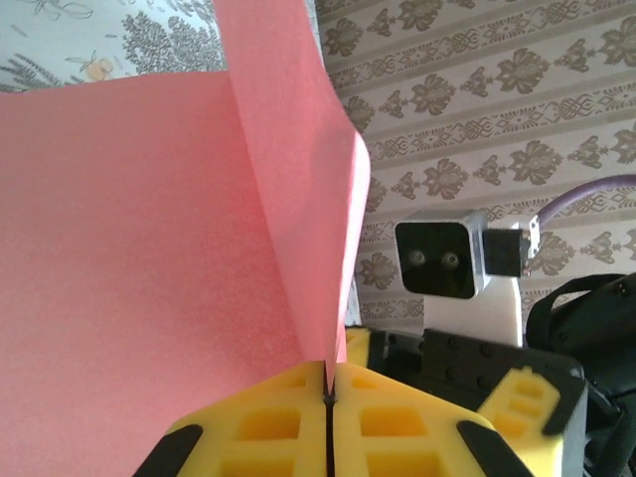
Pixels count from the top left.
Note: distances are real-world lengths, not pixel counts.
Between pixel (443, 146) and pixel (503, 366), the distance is 52.6 centimeters.
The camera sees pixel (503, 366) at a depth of 16.9 centimeters.
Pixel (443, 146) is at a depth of 63.7 centimeters.
